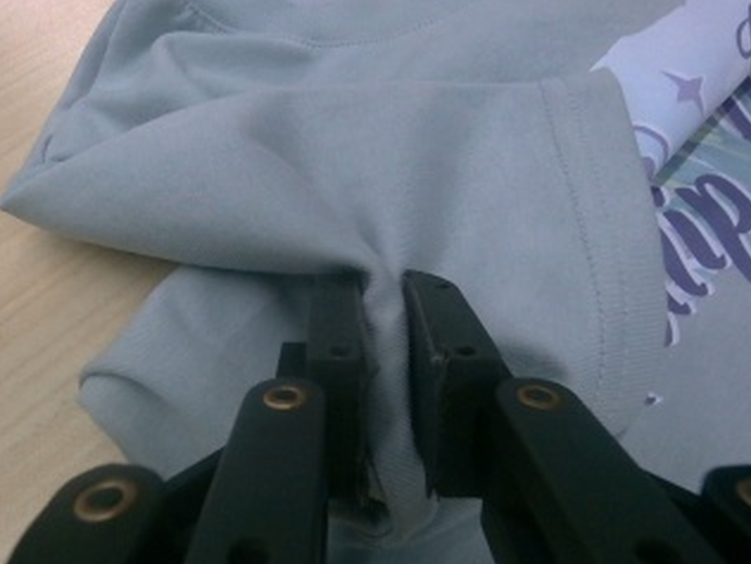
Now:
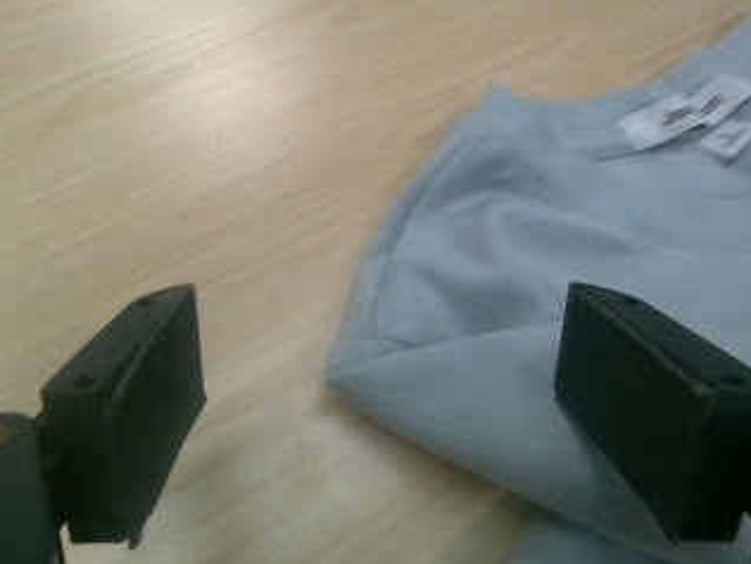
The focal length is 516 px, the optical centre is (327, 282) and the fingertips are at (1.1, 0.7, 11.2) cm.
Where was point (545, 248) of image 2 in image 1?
[224, 65]
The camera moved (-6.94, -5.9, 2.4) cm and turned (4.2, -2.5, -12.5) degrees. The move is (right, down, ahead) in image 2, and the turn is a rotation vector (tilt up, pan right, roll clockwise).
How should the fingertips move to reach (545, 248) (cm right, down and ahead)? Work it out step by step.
In image 1: (224, 65)
Lens distortion: small
Without the rotation = (224, 65) rotated by (-4.2, 2.5, 12.5) degrees = (293, 95)
Shift in x = 293 − 545 = -252 px
Pixels from centre = 293 − 327 = -34 px
Depth = (focal length × move right − pixels from centre × move ahead) / shift = (516 × (-6.94) − (-34) × 2.4) / (-252) = (-3581.04 − (-81.6)) / (-252) = -3499.44 / (-252) = 13.9 cm
Right of the camera = (x − centre x) × depth / focal length = (545 − 327) × 13.9 / 516 = 5.9 cm
Down from the camera = (y − centre y) × depth / focal length = (248 − 282) × 13.9 / 516 = -0.9 cm
From the fingertips = (right, down, depth) − fingertips = (5.9, -0.9, 13.9) − (1.1, 0.7, 11.2) = (4.8, -1.6, 2.7) cm
Between the fingers? no
